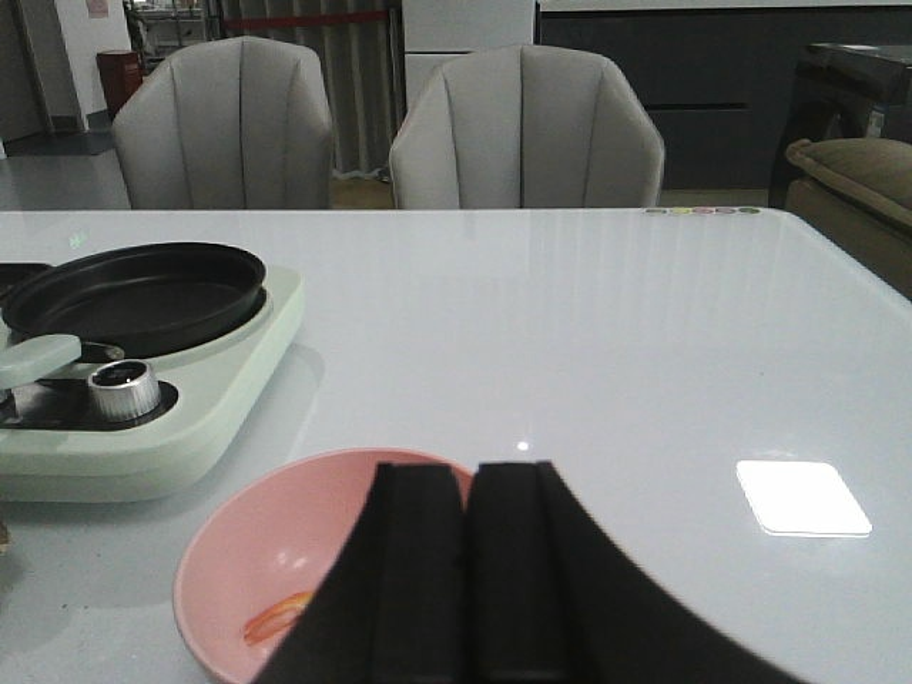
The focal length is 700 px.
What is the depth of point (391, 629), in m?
0.073
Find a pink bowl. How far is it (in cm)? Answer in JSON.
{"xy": [264, 547], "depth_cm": 31.6}
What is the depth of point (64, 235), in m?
0.839
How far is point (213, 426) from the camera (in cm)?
37.2
